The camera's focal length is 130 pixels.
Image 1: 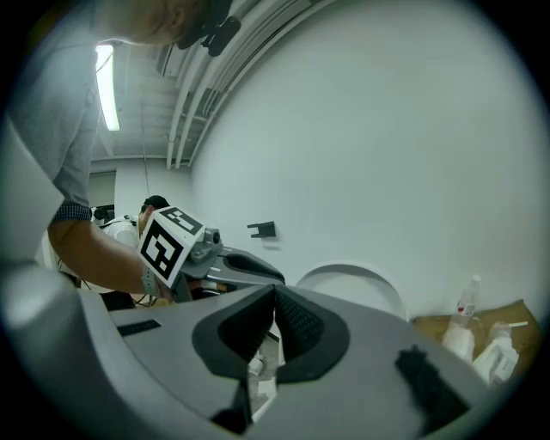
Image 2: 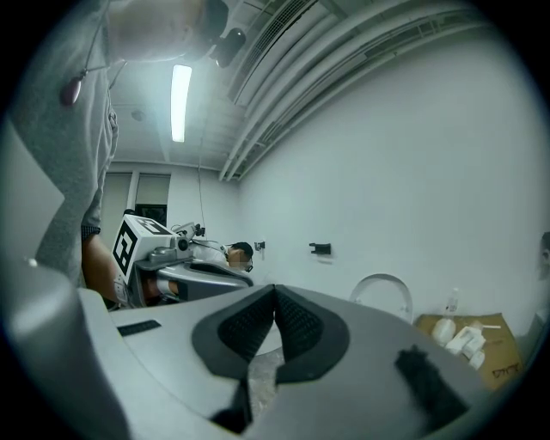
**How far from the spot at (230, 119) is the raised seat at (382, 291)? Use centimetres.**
246.2

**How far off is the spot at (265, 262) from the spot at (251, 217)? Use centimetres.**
87.2

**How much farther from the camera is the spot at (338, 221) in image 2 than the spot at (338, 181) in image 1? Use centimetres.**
50.1

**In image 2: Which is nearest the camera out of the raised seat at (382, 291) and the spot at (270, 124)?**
raised seat at (382, 291)

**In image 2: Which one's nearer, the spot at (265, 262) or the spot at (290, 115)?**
spot at (290, 115)

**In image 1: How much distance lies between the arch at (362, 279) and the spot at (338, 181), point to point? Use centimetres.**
39.1

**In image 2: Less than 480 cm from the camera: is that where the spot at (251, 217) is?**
Yep

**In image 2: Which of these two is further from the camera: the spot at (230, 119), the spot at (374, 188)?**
spot at (230, 119)

